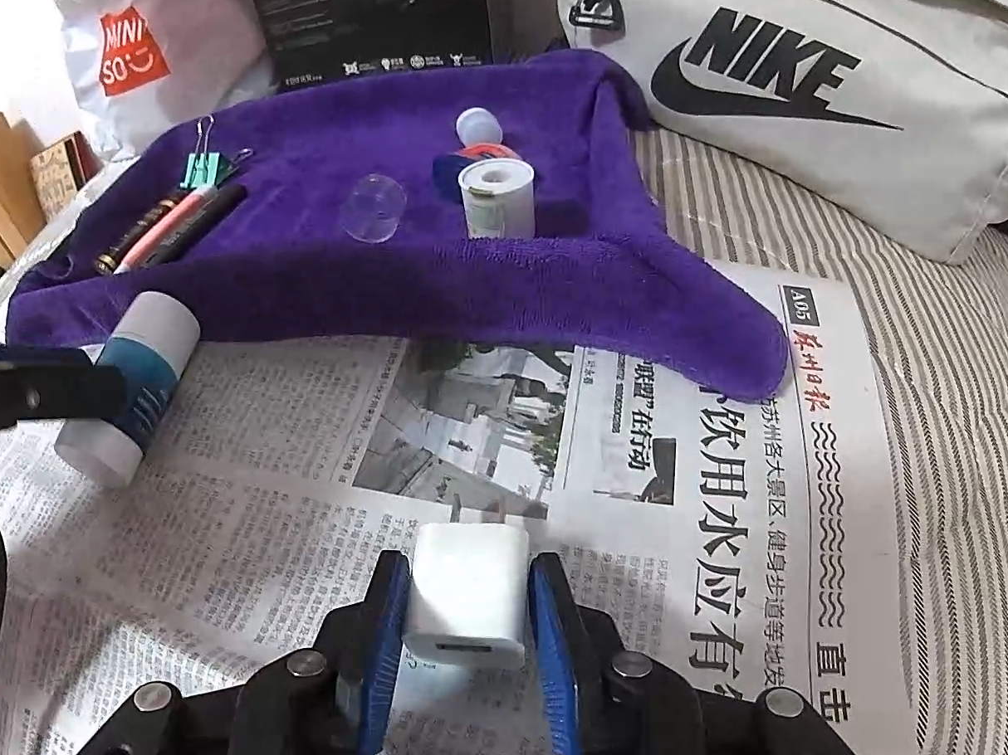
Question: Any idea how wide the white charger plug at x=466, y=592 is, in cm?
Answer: 2.5 cm

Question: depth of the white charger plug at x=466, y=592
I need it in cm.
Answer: 10.3 cm

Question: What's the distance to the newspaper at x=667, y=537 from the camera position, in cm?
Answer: 13.3 cm

